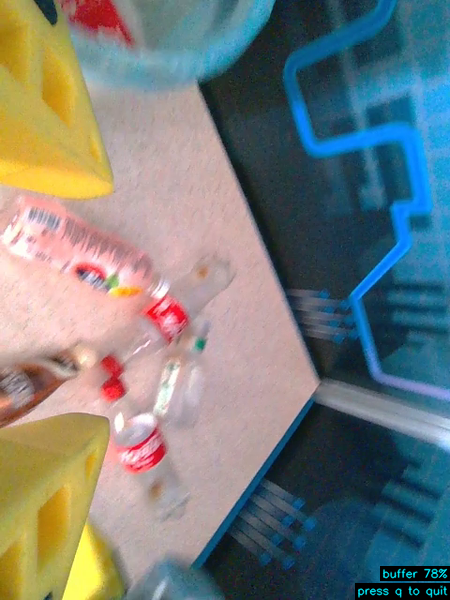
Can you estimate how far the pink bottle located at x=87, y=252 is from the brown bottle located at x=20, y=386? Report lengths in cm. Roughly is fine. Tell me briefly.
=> About 16 cm apart.
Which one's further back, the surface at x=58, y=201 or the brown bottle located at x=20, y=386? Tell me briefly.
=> It would be the surface at x=58, y=201.
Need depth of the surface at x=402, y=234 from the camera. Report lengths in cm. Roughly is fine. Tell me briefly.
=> It's about 52 cm away.
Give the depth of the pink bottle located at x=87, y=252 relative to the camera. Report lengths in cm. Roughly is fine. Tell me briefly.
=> That's 41 cm.
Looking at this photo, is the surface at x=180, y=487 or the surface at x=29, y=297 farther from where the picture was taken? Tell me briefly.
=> the surface at x=180, y=487
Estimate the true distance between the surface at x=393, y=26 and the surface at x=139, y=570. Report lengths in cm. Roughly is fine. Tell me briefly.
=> My estimate is 80 cm.
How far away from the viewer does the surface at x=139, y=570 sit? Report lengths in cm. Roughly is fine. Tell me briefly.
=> Around 57 cm.
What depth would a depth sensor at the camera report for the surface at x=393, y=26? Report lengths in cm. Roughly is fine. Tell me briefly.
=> About 38 cm from the camera.
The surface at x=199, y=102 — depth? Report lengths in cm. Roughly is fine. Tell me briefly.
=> It's 56 cm away.
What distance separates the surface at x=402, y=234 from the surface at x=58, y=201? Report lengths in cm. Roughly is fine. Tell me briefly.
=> They're about 46 cm apart.
